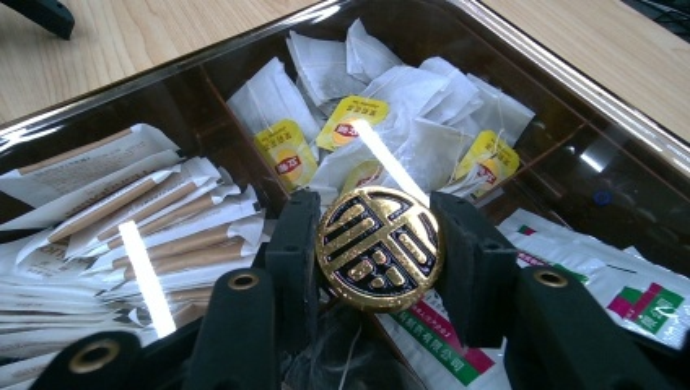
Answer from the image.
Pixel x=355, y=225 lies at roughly 9.1 centimetres from the camera.
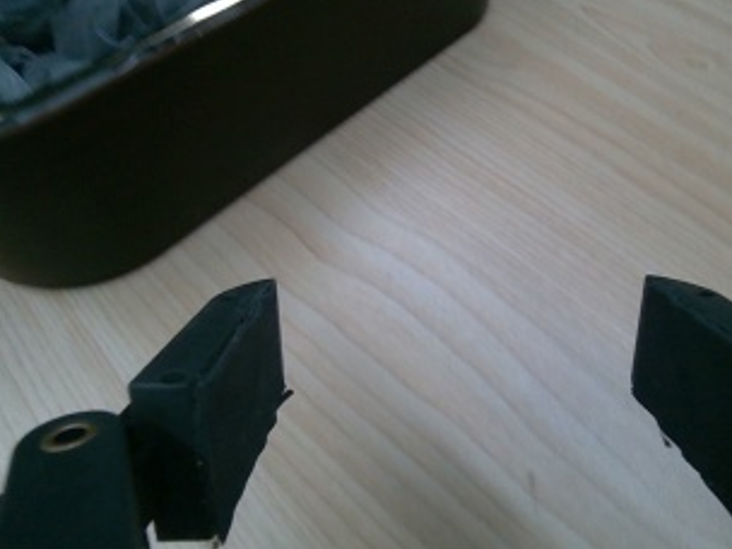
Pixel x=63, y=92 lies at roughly 12.9 centimetres from the camera.
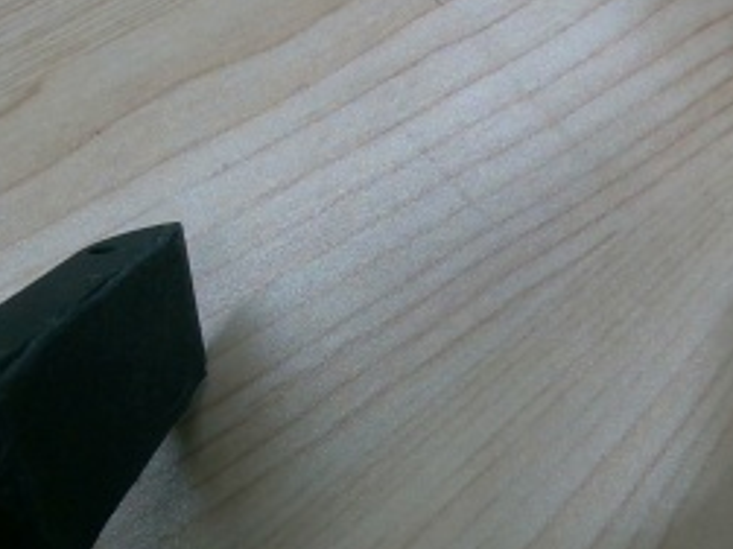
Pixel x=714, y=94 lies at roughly 11.0 centimetres from the camera.
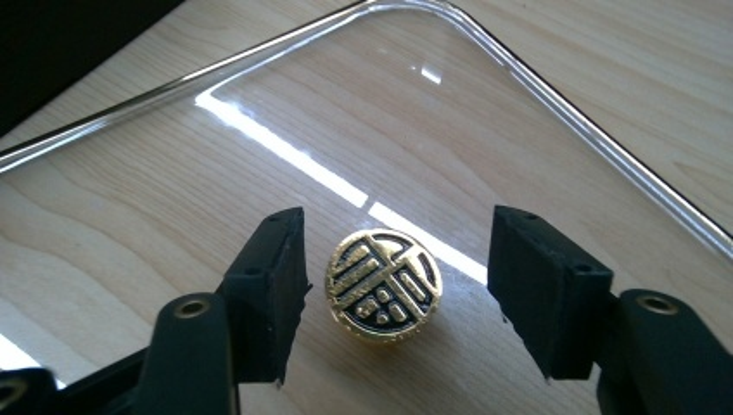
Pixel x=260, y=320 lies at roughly 6.7 centimetres from the camera.
